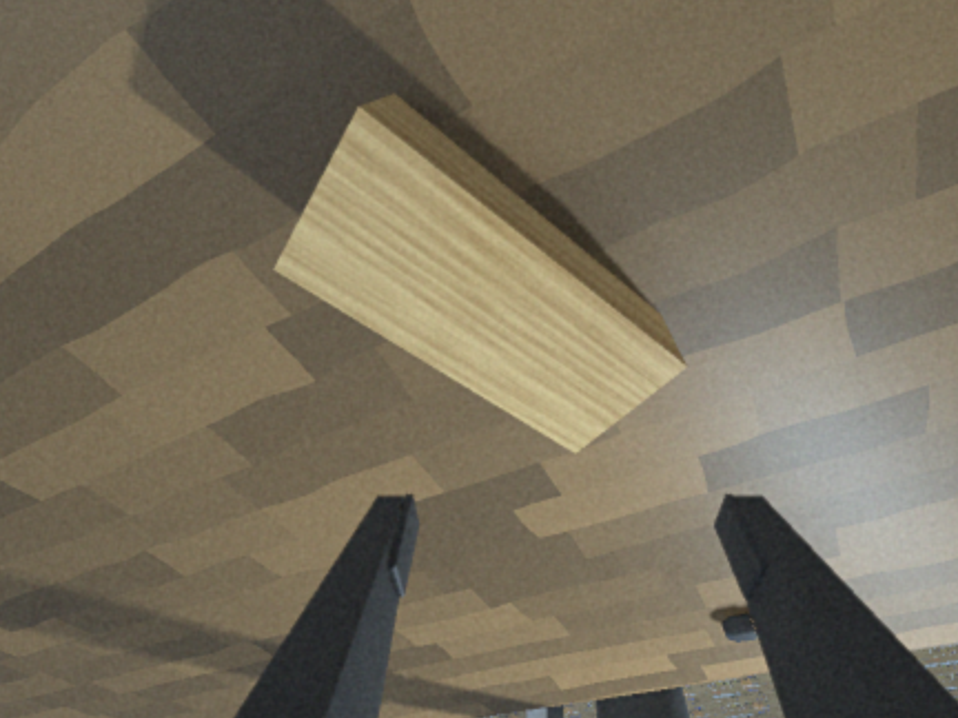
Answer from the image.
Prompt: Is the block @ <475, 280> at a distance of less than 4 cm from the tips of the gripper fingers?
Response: no

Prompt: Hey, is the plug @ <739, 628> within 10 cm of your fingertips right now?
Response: no

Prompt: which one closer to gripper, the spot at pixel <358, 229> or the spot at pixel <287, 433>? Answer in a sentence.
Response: My pick is the spot at pixel <358, 229>.

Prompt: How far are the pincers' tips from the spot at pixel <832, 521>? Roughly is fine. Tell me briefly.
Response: Around 22 cm, I'd say.

